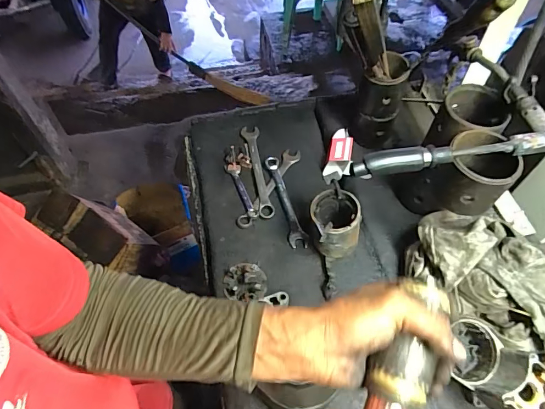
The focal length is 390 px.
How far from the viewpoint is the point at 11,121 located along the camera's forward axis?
1.409 meters

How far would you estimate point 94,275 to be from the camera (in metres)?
0.356

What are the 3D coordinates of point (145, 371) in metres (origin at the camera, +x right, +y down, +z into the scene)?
(-0.111, 0.145, 0.337)

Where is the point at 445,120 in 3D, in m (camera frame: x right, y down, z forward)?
(0.246, -0.120, 0.552)

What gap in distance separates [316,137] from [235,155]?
0.182 metres

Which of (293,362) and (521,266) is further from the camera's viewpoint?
(521,266)

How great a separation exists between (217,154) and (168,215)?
3.358 ft

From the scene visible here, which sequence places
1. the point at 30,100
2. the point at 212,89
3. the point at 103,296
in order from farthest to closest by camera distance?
the point at 212,89 → the point at 30,100 → the point at 103,296

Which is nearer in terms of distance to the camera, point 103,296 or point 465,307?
point 103,296

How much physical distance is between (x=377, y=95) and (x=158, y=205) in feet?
4.210

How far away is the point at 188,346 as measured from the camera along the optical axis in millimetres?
323

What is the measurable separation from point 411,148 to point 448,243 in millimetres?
169

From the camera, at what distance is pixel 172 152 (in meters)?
1.883

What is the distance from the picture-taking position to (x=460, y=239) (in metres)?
0.549

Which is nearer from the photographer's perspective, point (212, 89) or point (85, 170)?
point (85, 170)

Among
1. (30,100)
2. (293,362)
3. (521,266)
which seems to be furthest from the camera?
(30,100)

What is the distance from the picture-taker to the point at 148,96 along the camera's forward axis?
8.731 feet

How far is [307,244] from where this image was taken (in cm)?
69.3

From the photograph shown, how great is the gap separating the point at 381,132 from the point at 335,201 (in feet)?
0.753

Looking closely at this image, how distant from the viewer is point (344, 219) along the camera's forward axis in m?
0.624

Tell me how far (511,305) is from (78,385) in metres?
0.511

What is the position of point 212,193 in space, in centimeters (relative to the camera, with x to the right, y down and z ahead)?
(-11.8, -2.1, 76.1)

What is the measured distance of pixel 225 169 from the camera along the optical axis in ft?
2.598
